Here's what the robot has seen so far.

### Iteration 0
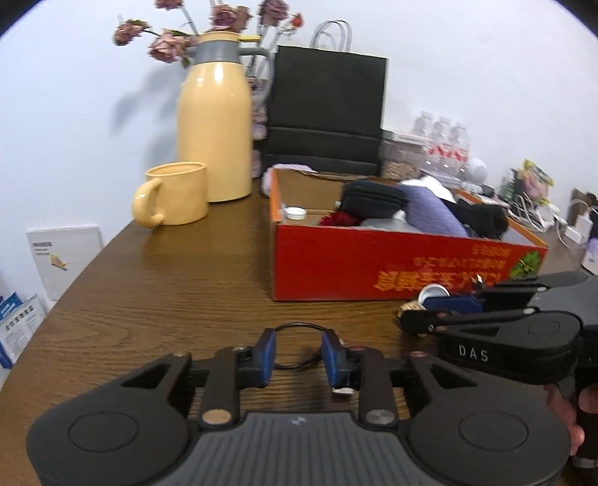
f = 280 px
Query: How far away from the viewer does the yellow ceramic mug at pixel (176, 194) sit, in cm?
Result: 34.8cm.

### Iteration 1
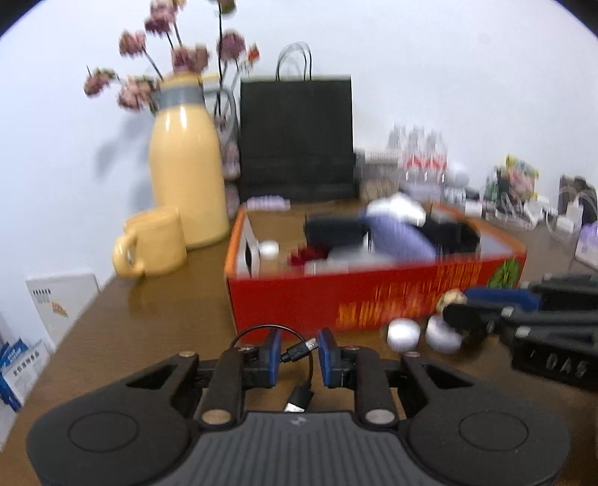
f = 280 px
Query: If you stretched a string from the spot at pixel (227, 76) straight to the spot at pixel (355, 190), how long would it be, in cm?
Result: 44.6cm.
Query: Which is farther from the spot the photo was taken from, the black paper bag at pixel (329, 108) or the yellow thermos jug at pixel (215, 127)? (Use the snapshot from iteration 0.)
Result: The black paper bag.
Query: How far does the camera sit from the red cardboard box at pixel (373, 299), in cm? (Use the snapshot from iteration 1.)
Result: 23.3cm.
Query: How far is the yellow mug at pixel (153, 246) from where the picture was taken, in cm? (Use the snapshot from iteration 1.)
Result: 36.5cm.
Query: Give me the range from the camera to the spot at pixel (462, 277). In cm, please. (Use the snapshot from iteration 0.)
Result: 24.2cm.
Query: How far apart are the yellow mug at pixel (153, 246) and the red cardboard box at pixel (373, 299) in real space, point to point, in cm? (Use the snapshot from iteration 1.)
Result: 31.2cm.
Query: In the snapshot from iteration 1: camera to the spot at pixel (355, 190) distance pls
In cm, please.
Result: 64.7cm.
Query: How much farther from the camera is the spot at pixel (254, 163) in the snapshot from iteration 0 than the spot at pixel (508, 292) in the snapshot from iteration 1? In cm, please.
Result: 42.2cm.
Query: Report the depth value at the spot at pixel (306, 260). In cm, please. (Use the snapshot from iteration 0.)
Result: 21.5cm.
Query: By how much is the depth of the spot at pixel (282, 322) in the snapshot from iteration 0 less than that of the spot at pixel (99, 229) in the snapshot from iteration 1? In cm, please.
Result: 48.0cm.
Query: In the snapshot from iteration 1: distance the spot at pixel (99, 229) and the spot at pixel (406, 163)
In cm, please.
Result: 92.9cm.
